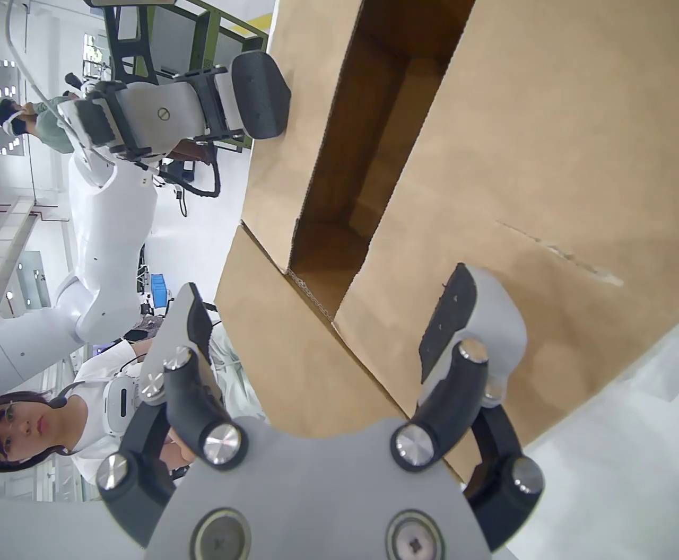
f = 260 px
range to the surface at (588, 135): 76 millimeters.
range to the surface at (527, 259): 93 millimeters.
range to the surface at (447, 270): 119 millimeters.
range to the surface at (298, 65): 182 millimeters.
range to the surface at (480, 173): 104 millimeters.
range to the surface at (189, 58): 1383 millimeters.
the surface at (347, 10) camera depth: 141 millimeters.
